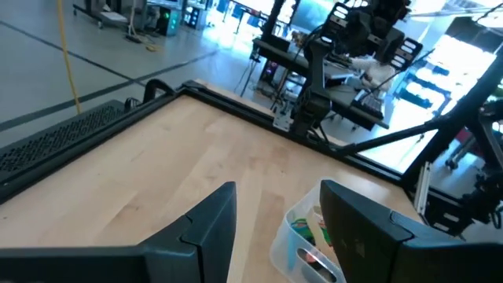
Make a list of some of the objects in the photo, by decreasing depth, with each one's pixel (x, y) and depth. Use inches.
1. yellow cable: [149, 44], 149.4 in
2. black desk: [342, 97], 47.5 in
3. clear plastic container: [288, 247], 13.6 in

